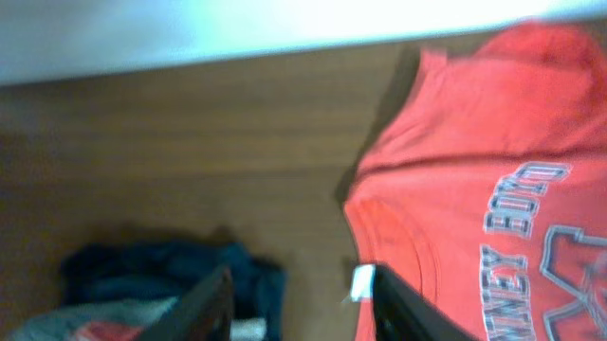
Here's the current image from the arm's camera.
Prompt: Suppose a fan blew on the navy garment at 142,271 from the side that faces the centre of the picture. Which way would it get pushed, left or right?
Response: Left.

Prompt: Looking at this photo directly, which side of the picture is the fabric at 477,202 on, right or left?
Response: Right.

